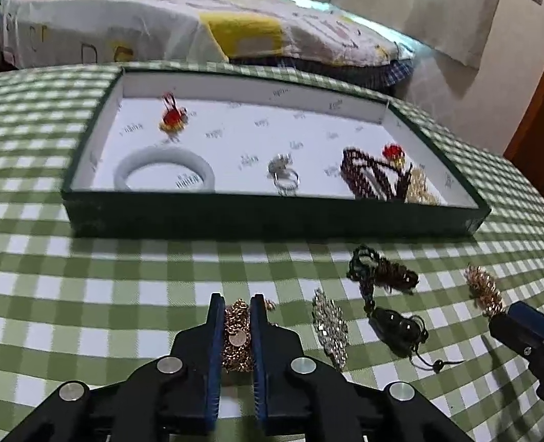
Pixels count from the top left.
- Need depth of pixel [152, 380] from the camera. Use a full sentence.
- The camera sees pixel [152, 380] at a depth of 65 millimeters.
- Does pixel [378, 181] or pixel [346, 102] sit farther from the camera? Use a full sentence.
- Comparing pixel [346, 102] and pixel [378, 181], the more distant object is pixel [346, 102].
- Which object, pixel [302, 137] or pixel [293, 402], has more distance to the camera? Use a full sentence.
- Given pixel [302, 137] and pixel [293, 402], the farther one from the lens is pixel [302, 137].
- Give the depth of pixel [373, 169] relative to the camera. Use a full sentence.
- Seen from the camera, pixel [373, 169] lies at a depth of 274 millimeters.
- Estimate the distance from the camera to pixel [257, 78]. Use a full sentence.
- The camera's distance to pixel [257, 78] comes out to 326 millimeters.
